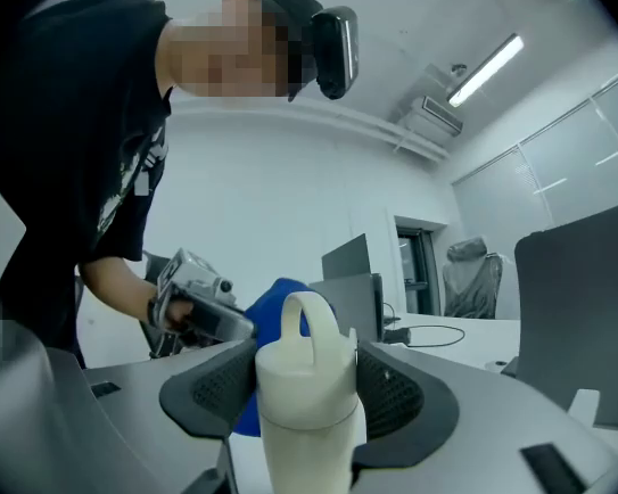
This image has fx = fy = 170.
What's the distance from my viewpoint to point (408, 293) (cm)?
Close to 212.8cm.
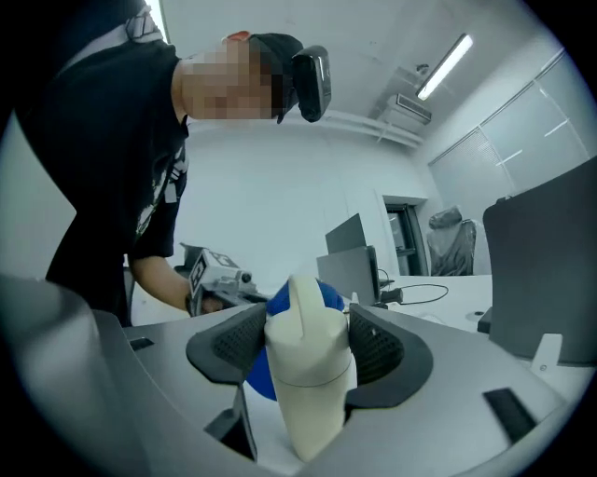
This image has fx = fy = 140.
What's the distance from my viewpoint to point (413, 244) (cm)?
Close to 200.0cm.
